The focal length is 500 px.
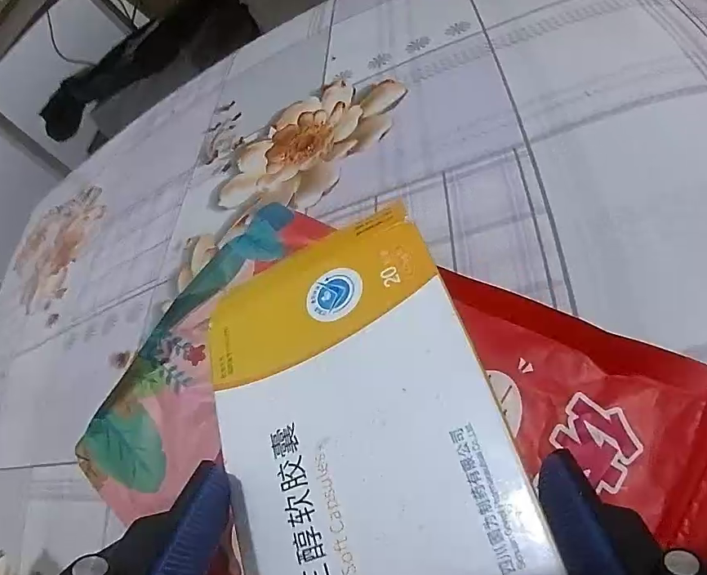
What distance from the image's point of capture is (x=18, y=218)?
3.584 ft

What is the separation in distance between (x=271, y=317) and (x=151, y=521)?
2.73 inches

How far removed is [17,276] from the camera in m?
0.458

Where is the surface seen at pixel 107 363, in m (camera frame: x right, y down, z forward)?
(-0.136, 0.039, 0.251)

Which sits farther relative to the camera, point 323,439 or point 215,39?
point 215,39

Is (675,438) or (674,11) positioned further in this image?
(674,11)

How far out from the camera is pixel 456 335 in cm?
11.5

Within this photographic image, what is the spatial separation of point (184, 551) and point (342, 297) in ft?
0.248

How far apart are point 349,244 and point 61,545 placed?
0.211 m

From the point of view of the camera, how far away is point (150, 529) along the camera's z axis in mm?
85

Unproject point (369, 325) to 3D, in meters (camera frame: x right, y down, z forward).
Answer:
(0.004, 0.009, 0.125)

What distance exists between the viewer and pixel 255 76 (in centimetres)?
35.2

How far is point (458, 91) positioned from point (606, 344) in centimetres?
14.5

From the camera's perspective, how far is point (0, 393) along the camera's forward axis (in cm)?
33.4

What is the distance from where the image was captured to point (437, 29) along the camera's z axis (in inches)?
10.15

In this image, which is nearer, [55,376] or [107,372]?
[107,372]

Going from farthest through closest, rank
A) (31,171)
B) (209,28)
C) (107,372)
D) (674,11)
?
(31,171), (209,28), (107,372), (674,11)

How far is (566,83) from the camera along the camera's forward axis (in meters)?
0.183

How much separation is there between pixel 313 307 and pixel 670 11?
0.710ft

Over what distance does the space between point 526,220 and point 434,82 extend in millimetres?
106

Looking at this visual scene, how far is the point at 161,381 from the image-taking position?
17.1 centimetres

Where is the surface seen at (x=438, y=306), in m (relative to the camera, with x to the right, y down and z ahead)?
(0.021, 0.005, 0.121)

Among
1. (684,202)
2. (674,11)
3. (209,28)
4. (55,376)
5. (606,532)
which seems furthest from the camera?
(209,28)
